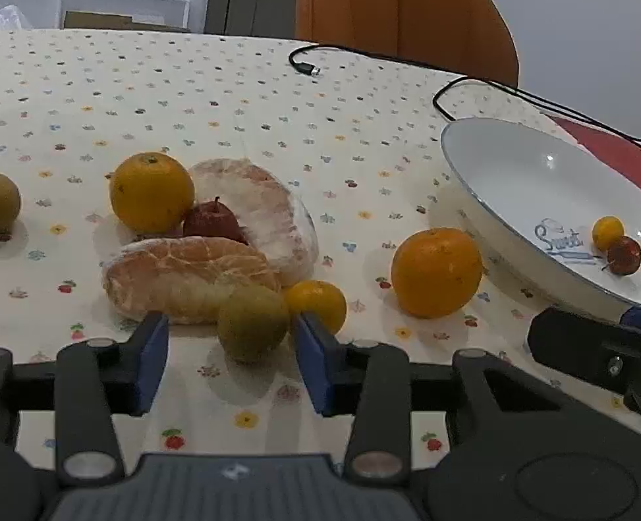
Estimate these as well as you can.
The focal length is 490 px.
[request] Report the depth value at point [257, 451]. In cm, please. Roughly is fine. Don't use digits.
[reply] Fifteen centimetres.
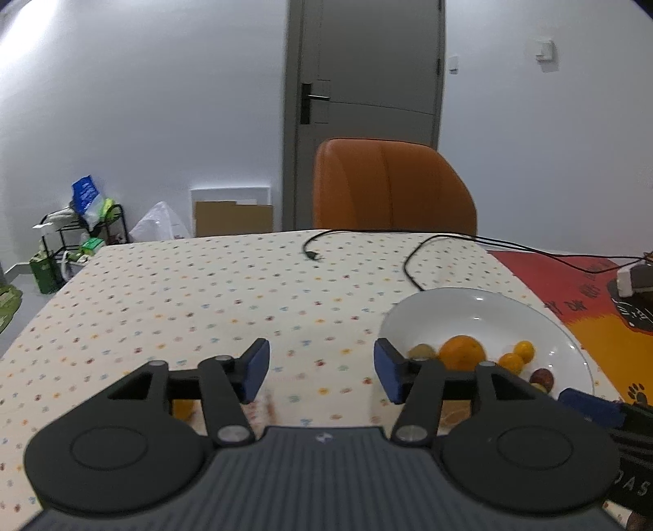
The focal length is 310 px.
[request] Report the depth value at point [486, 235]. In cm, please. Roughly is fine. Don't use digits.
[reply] One hundred twenty-three centimetres.
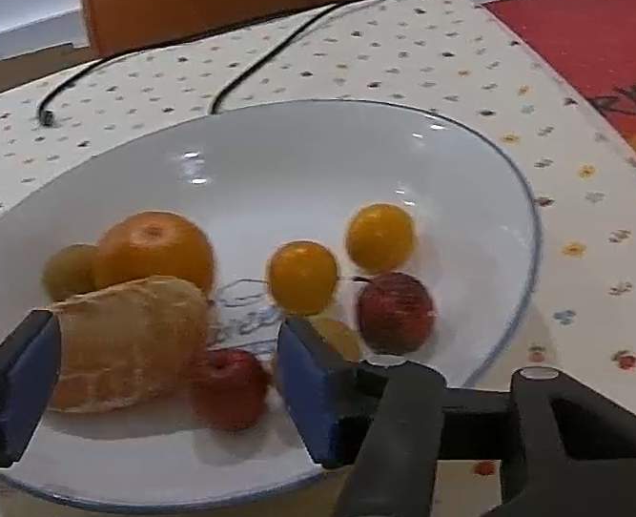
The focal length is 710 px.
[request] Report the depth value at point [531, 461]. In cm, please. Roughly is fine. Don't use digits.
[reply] Seven centimetres.
